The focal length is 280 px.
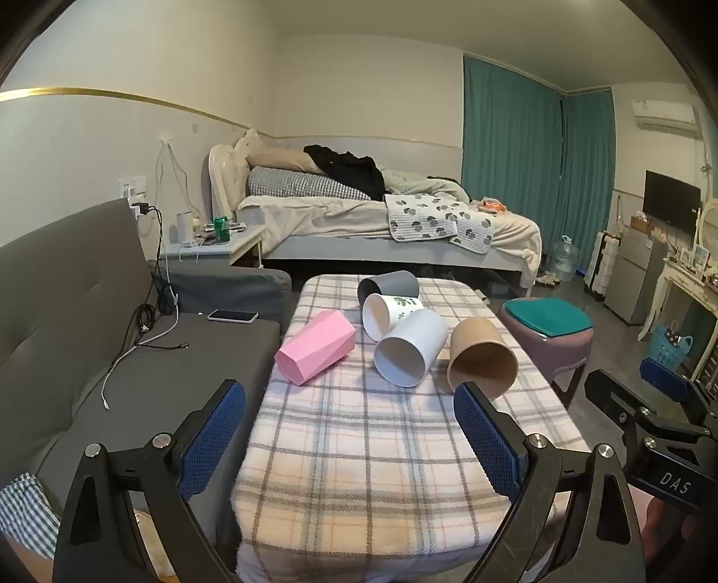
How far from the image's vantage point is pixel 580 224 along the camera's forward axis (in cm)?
248.0

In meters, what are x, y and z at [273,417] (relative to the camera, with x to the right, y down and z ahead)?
(-0.082, 0.121, 0.279)

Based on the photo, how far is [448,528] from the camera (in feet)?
0.542

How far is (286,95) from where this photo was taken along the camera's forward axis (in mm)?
2277

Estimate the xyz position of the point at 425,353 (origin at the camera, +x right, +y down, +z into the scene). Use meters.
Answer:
(0.089, 0.054, 0.308)

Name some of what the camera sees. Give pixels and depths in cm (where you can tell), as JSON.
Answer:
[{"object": "plain white cup", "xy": [411, 352]}, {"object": "plaid-covered table", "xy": [359, 449], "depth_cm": 24.8}, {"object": "pink faceted cup", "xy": [317, 346], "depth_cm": 32.5}, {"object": "grey sofa", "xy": [90, 314]}, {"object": "brown cup", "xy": [483, 357], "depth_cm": 34.9}, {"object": "phone", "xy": [232, 316], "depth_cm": 85.1}]

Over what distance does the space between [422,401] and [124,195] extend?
1.126 meters

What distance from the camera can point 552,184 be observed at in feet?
8.638

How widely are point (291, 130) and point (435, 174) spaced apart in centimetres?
164.7

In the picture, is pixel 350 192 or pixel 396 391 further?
pixel 350 192

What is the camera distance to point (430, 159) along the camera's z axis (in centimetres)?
262.7

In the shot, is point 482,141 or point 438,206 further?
point 482,141

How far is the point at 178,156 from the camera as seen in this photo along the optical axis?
1.020m

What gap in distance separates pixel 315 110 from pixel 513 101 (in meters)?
2.414

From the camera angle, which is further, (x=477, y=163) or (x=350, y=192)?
(x=477, y=163)

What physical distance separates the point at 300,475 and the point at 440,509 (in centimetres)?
13.1

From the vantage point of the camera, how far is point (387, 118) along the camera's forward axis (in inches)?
95.65

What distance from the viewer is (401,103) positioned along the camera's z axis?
2343mm
